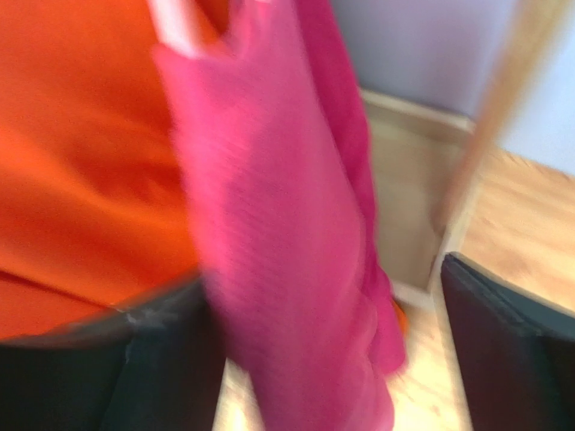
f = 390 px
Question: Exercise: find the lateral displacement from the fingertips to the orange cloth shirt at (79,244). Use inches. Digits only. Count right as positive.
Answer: -6.6

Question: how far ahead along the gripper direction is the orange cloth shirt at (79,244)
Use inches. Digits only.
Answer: 2.2

